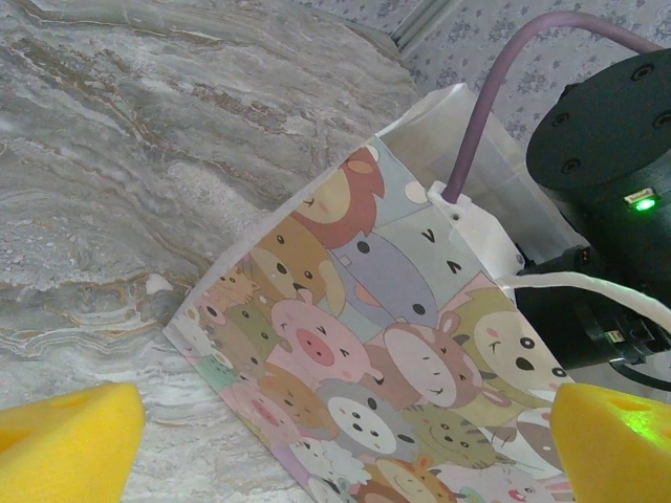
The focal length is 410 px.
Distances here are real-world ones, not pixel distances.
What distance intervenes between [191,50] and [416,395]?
1.517ft

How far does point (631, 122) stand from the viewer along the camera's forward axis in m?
0.126

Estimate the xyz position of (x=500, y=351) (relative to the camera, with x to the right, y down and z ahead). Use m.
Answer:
(0.066, 0.041, 0.168)

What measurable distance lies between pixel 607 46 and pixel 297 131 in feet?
1.694

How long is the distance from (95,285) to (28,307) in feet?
0.147

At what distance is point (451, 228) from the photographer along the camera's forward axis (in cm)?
15.1

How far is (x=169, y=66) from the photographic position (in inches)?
17.64

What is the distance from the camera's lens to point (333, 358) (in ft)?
0.741

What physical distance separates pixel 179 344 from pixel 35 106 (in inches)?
9.29

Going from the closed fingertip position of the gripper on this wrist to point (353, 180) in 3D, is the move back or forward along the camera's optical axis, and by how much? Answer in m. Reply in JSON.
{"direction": "forward", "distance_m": 0.068}

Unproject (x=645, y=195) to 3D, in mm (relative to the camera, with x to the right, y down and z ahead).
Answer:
(92, -17, 123)

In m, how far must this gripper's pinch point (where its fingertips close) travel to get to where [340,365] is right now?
0.136

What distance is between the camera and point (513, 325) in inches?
6.23

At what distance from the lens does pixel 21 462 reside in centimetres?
6.1

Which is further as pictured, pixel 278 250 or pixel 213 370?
pixel 213 370

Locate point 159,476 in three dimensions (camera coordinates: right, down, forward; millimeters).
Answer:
(-130, 161, 293)

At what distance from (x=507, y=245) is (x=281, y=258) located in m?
0.127

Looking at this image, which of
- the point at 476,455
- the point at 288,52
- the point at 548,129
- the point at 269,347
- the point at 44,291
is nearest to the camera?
the point at 548,129

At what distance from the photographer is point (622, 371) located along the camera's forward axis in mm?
216

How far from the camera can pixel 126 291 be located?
329 mm

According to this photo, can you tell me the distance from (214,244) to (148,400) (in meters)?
0.150

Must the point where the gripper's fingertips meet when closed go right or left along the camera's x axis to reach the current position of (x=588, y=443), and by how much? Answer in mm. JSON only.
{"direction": "right", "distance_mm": 47}

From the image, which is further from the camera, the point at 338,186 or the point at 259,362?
the point at 259,362

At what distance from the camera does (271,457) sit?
34.7 cm

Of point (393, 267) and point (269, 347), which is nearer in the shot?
point (393, 267)

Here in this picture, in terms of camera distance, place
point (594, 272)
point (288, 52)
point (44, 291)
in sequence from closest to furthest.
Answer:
1. point (594, 272)
2. point (44, 291)
3. point (288, 52)

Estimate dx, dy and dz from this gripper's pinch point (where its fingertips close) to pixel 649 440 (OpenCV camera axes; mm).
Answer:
(48, -5, -28)
